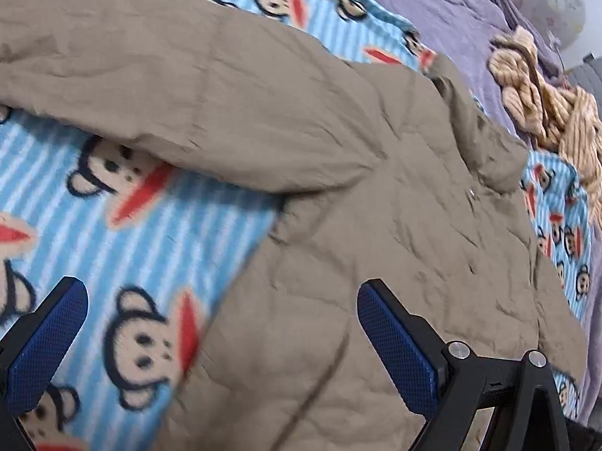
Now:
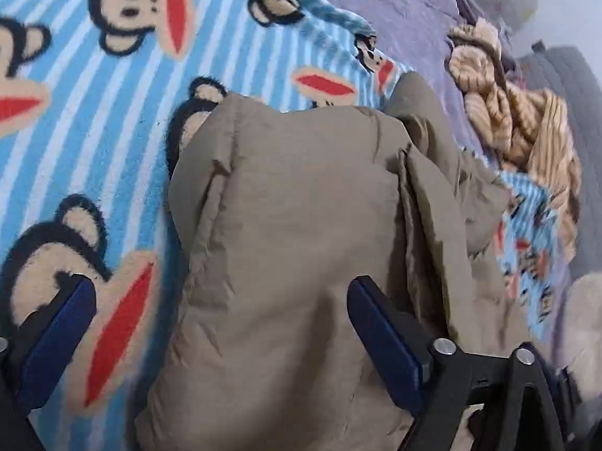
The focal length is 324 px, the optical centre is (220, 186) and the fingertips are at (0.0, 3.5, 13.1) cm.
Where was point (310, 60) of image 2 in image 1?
[372, 41]
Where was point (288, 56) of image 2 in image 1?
[359, 37]
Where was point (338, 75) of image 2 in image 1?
[390, 53]
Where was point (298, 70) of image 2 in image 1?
[366, 45]
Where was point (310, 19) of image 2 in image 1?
[372, 18]
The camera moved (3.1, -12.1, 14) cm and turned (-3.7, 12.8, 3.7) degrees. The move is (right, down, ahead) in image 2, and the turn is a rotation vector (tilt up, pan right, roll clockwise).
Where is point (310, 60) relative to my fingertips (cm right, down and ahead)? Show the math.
Same point in image 1: (372, 41)
Lens distortion: too large to triangulate
Depth ≈ 23.3 cm
Right of the camera ≈ 7.0 cm
Down from the camera ≈ -9.9 cm
From the fingertips = (right, down, depth) - fingertips = (7.0, -9.9, 23.3) - (0.0, 3.5, 13.1) = (7.0, -13.4, 10.2) cm
Would closing now pinch that exact spot? no
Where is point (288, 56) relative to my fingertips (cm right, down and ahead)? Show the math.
Same point in image 1: (359, 37)
Lens distortion: too large to triangulate
Depth ≈ 22.2 cm
Right of the camera ≈ 5.0 cm
Down from the camera ≈ -9.6 cm
From the fingertips = (right, down, depth) - fingertips = (5.0, -9.6, 22.2) - (0.0, 3.5, 13.1) = (5.0, -13.1, 9.1) cm
Would closing now pinch that exact spot? no
